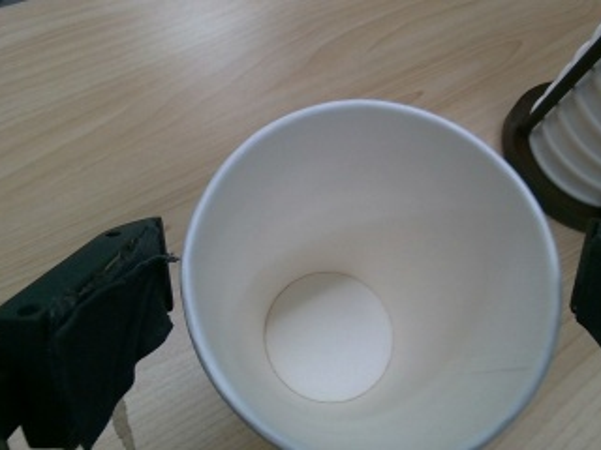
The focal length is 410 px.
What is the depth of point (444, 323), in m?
0.129
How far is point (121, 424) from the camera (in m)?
0.166
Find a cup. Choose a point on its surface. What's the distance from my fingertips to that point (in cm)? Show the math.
Where the fingertips would meet: at (365, 232), depth ≈ 11.2 cm
Cup: at (370, 274), depth ≈ 18.1 cm
Forward = object depth - fingertip depth = 18.1 - 11.2 = 6.9 cm
Right of the fingertips ≈ 0.9 cm
Down from the fingertips ≈ 2.0 cm
Total distance = sqrt(forward^2 + right^2 + down^2) = sqrt(6.9^2 + 0.9^2 + 2.0^2) = 7.2 cm
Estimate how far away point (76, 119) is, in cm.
22.8
